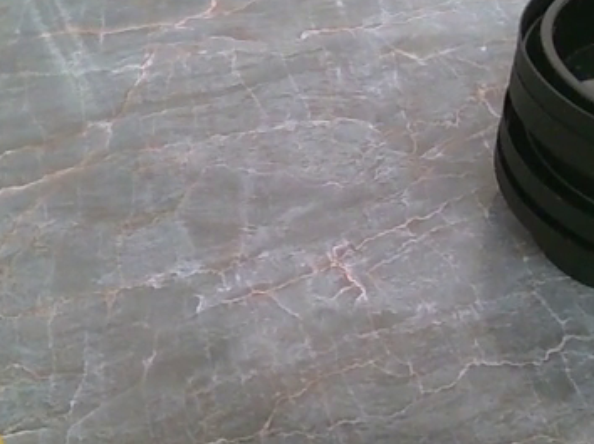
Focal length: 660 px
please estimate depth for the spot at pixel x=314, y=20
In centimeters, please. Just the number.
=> 28
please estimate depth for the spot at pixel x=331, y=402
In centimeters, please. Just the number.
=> 17
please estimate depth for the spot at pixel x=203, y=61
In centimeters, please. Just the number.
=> 28
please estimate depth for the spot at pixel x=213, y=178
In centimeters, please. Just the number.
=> 23
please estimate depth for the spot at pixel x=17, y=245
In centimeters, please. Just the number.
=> 22
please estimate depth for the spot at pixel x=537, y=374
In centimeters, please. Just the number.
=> 17
